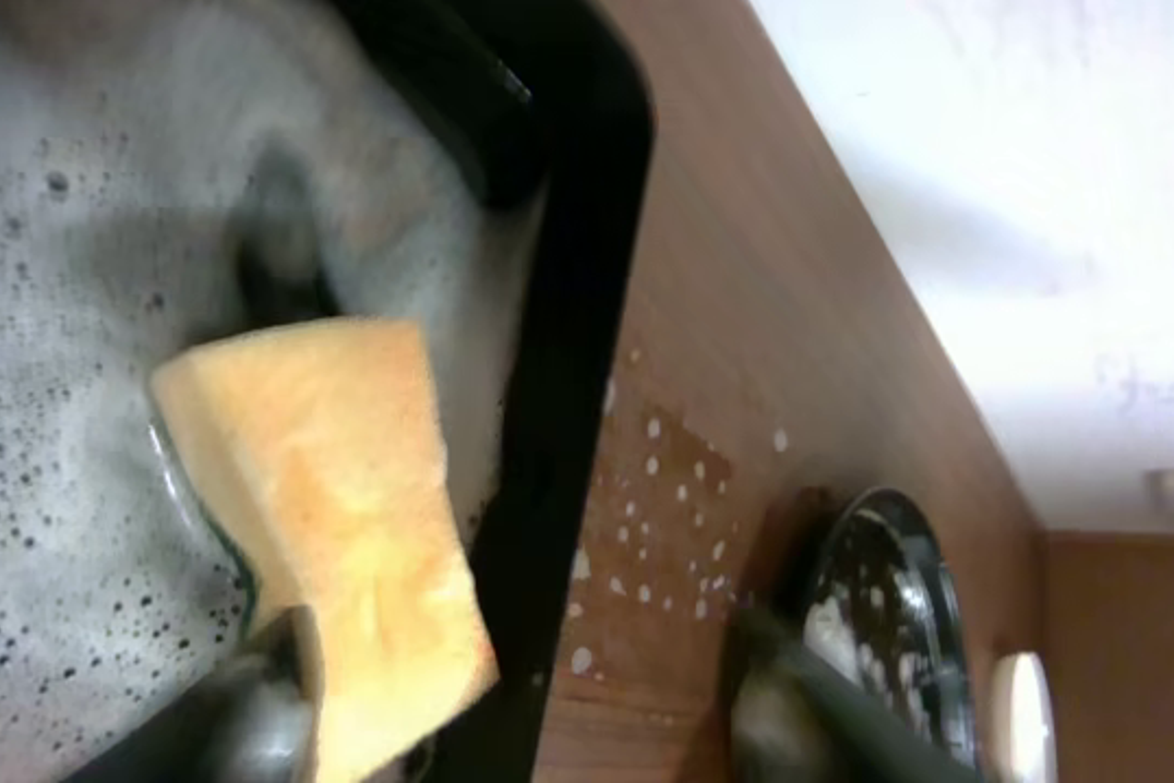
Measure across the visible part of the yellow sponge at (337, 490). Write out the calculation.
True size ≈ 9.3 cm
Endpoints: (274, 329), (432, 731)
Apparent size = √((432 − 274)² + (731 − 329)²) = 432 px
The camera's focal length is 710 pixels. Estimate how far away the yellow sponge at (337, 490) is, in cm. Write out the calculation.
Depth = focal length × true size ÷ apparent size = 710 × 9.3 ÷ 432 = 15.3 cm
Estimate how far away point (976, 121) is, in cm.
45.4
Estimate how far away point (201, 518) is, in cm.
15.6
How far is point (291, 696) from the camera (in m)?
0.083
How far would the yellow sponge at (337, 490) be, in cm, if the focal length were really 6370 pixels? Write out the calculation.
Depth = focal length × true size ÷ apparent size = 6370 × 9.3 ÷ 432 = 137.1 cm
